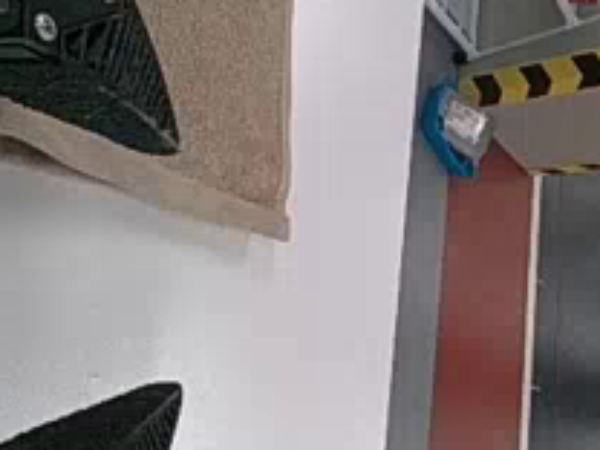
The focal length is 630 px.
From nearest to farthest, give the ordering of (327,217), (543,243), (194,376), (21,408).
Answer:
1. (21,408)
2. (194,376)
3. (327,217)
4. (543,243)

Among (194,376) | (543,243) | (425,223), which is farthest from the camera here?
(543,243)

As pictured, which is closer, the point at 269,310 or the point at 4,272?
the point at 4,272

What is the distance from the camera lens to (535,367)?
2918mm

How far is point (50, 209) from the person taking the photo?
0.858ft

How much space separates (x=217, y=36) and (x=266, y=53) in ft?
0.107

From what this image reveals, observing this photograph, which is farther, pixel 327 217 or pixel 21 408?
pixel 327 217

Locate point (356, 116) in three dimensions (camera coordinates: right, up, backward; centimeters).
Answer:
(3.8, 7.1, -41.8)

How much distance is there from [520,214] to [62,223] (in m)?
2.865

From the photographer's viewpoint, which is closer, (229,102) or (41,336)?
(41,336)

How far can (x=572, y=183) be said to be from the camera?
3557 millimetres

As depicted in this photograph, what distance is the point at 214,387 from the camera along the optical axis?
31.2 cm

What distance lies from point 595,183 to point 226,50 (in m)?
4.179

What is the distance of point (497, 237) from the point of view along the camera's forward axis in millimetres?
2679

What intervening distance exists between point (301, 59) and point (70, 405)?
22.6cm

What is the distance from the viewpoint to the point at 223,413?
0.313 m

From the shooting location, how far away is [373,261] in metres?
0.420

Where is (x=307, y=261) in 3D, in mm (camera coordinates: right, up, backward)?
(5, -21, -370)

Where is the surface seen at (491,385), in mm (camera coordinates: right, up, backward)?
(811, -679, -2533)

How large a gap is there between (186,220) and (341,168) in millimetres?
128

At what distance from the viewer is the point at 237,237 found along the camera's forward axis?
33.2 cm

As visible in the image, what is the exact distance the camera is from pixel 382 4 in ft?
1.488

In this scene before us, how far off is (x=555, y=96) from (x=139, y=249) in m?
2.154
